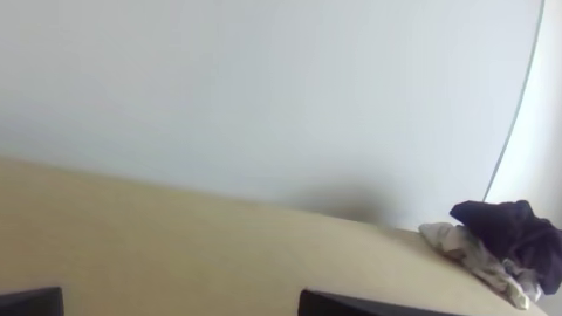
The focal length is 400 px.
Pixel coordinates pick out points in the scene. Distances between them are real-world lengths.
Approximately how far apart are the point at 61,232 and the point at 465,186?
43.92 inches

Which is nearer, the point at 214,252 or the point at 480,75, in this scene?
the point at 214,252

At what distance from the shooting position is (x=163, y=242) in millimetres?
410

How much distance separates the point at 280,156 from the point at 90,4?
17.75 inches

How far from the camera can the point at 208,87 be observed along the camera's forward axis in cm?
68.6

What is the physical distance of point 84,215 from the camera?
0.39 m

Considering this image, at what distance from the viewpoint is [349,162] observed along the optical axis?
891mm

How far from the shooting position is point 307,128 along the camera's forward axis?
80.8 centimetres

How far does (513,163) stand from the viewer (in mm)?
1246

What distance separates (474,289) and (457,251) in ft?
0.41

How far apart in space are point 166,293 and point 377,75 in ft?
2.21

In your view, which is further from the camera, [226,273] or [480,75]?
[480,75]

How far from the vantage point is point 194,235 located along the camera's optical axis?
45.6 cm

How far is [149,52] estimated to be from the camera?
0.62m

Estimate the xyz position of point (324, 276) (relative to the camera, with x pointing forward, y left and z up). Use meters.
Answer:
(0.483, -0.058, -0.144)

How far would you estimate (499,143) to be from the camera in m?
1.16

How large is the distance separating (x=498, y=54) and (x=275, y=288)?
3.280 feet

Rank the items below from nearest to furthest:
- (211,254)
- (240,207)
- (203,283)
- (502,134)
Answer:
(203,283) < (211,254) < (240,207) < (502,134)

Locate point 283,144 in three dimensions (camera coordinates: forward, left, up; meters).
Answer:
(0.796, -0.006, 0.026)

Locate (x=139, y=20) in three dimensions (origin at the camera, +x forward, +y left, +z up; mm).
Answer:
(593, 215, 226)

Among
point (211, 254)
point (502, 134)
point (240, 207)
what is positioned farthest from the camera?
point (502, 134)

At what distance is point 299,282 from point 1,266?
31.4cm

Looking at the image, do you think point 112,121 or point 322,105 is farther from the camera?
point 322,105
